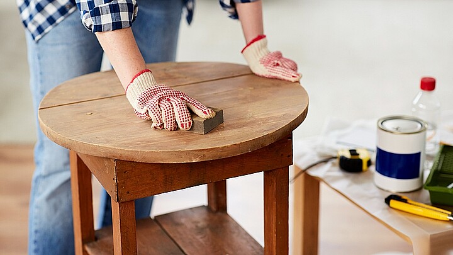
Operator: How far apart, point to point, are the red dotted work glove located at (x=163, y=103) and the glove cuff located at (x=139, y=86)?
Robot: Approx. 0.07 m.
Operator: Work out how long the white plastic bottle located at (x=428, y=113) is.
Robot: Approx. 0.19 m.
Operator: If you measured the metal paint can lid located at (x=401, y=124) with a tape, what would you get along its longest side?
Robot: Approx. 0.10 m.
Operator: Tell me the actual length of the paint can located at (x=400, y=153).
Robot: Approx. 0.16 m.
